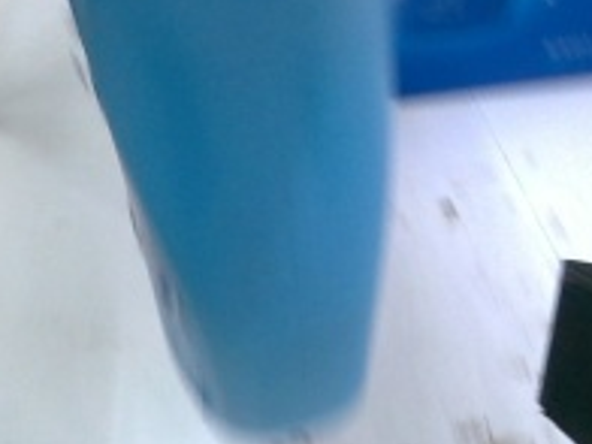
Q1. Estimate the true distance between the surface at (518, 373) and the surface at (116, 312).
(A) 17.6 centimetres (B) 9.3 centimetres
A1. A

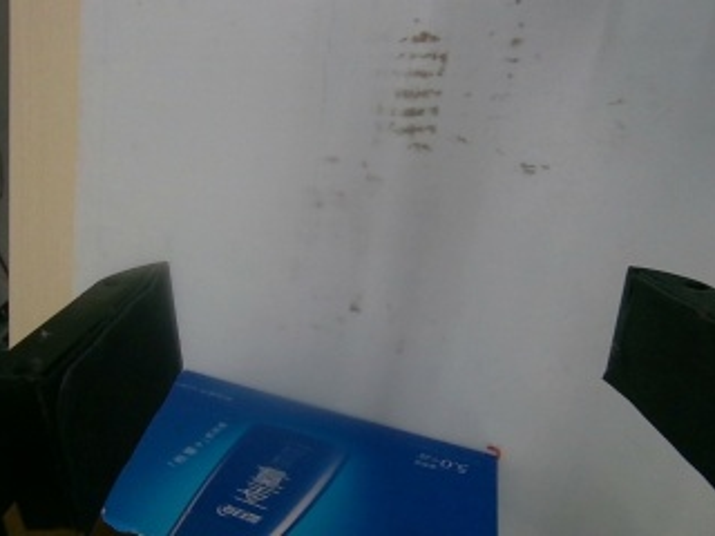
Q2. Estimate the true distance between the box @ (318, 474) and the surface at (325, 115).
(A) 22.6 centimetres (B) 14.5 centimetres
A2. A

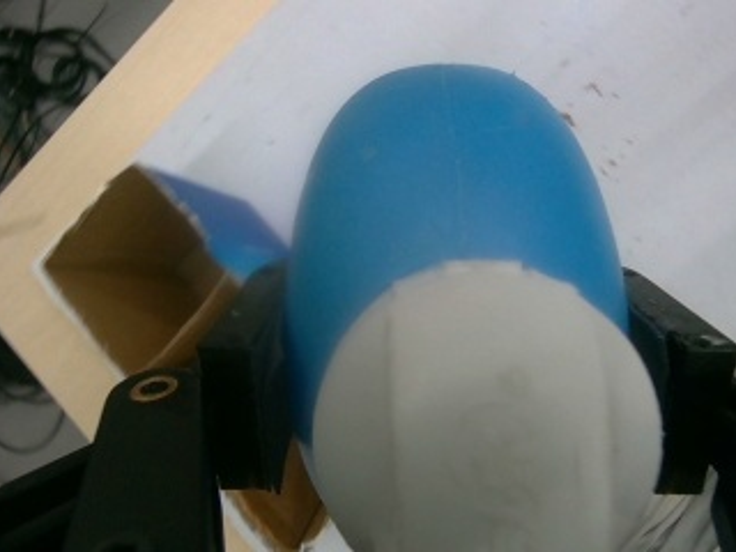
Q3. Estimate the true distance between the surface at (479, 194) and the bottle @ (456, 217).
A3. 0.6 centimetres

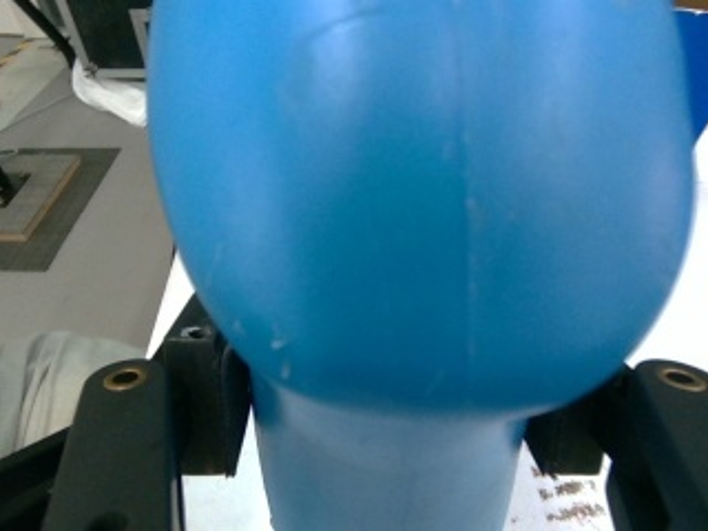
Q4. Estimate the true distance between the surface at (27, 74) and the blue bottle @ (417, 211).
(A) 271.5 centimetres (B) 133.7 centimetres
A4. A

